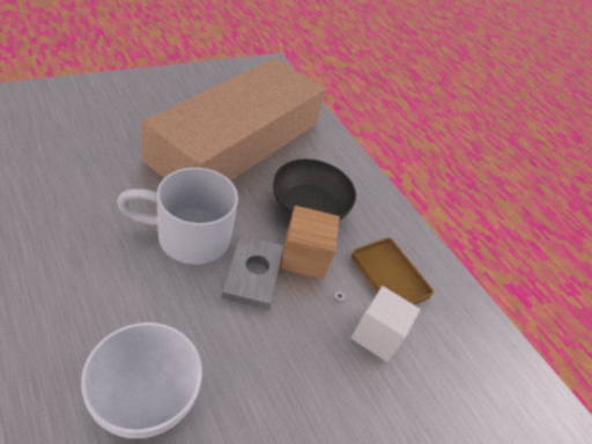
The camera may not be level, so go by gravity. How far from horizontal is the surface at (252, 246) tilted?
0°
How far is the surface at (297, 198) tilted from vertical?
90°
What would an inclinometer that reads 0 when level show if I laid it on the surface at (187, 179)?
90°
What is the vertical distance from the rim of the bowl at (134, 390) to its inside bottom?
4 cm
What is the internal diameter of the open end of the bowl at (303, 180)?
10 cm
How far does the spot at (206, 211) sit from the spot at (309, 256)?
14 cm
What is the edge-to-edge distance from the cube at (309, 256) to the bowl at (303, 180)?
1 cm
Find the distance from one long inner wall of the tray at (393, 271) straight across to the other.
5 cm
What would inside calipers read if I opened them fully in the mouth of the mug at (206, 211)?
8 cm
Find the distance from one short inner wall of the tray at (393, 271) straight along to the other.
8 cm
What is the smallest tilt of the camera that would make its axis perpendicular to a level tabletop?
43°
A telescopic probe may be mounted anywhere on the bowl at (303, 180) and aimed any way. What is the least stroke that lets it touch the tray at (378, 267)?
4 cm
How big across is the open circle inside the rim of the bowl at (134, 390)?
9 cm
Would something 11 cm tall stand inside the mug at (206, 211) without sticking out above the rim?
Nope
